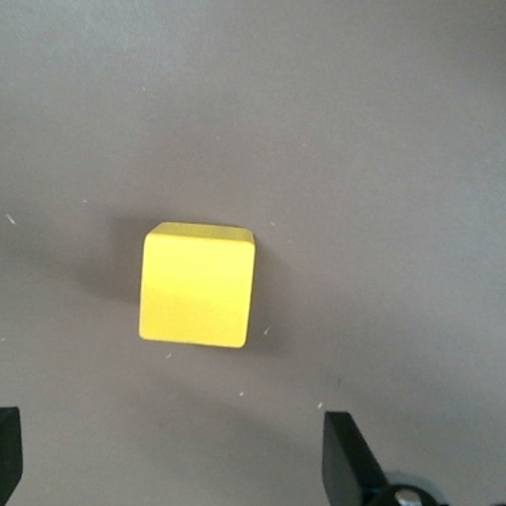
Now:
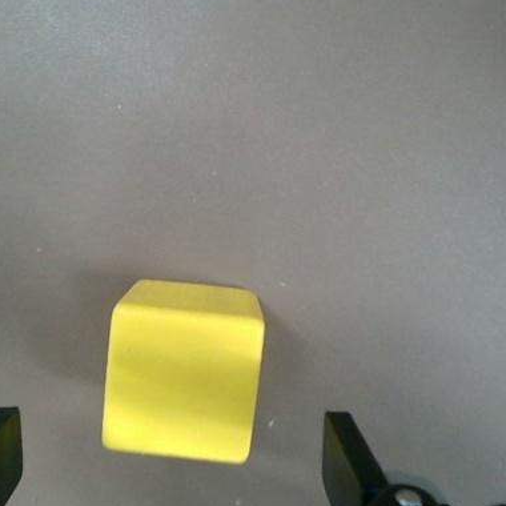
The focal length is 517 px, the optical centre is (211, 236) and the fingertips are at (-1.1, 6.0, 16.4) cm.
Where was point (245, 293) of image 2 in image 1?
[243, 231]
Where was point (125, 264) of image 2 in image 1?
[151, 210]
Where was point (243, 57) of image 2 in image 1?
[238, 48]
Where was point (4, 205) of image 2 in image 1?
[56, 167]
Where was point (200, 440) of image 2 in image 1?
[209, 331]
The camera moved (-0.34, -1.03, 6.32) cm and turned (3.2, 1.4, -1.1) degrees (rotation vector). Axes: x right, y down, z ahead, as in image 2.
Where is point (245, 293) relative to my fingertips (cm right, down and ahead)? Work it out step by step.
In image 1: (243, 231)
Lens distortion: small
Without the rotation = (243, 231) rotated by (-3.2, -1.4, 1.1) degrees = (230, 260)
Parallax in y = 260 - 293 = -33 px
Pixels from centre = 260 - 236 = 24 px
Depth = (focal length × move down - pixels from centre × move ahead) / parallax = (517 × (-1.03) - 24 × 6.32) / (-33) = (-532.51 - 151.68) / (-33) = -684.19 / (-33) = 20.7 cm
Right of the camera = (x - centre x) × depth / focal length = (245 - 211) × 20.7 / 517 = 1.4 cm
Down from the camera = (y - centre y) × depth / focal length = (293 - 236) × 20.7 / 517 = 2.3 cm
Offset = (right, down, depth) - fingertips = (1.4, 2.3, 20.7) - (-1.1, 6.0, 16.4) = (2.5, -3.7, 4.3) cm
Between the fingers? no
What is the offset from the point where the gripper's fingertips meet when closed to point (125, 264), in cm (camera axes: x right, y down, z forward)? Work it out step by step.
In image 1: (151, 210)
Lens distortion: small
Without the rotation = (151, 210) rotated by (-3.2, -1.4, 1.1) degrees = (138, 238)
Parallax in y = 238 - 264 = -26 px
Pixels from centre = 238 - 236 = 2 px
Depth = (focal length × move down - pixels from centre × move ahead) / parallax = (517 × (-1.03) - 2 × 6.32) / (-26) = (-532.51 - 12.64) / (-26) = -545.15 / (-26) = 21.0 cm
Right of the camera = (x - centre x) × depth / focal length = (125 - 211) × 21.0 / 517 = -3.5 cm
Down from the camera = (y - centre y) × depth / focal length = (264 - 236) × 21.0 / 517 = 1.1 cm
Offset = (right, down, depth) - fingertips = (-3.5, 1.1, 21.0) - (-1.1, 6.0, 16.4) = (-2.4, -4.9, 4.6) cm
Between the fingers? no
